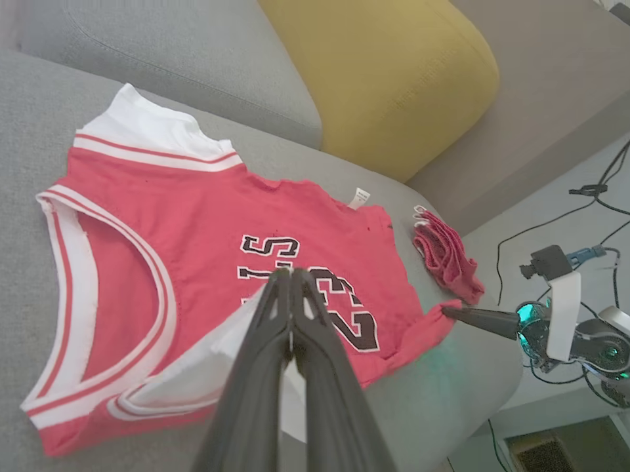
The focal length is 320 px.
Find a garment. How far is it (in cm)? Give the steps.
Position in the image: (438, 243)
Opposite edges: (426, 268), (463, 244)
Size in pixels = √((463 - 426)² + (268 - 244)²) = 44 px
Physical size ≈ 6.9 cm
Distance from the camera = focal length × physical size / size in pixels = 320 × 6.9 / 44 = 50.2 cm
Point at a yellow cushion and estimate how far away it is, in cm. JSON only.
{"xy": [392, 58], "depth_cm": 74.2}
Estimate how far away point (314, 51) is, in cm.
94.0
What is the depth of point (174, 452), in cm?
19.6
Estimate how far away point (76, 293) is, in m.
0.202
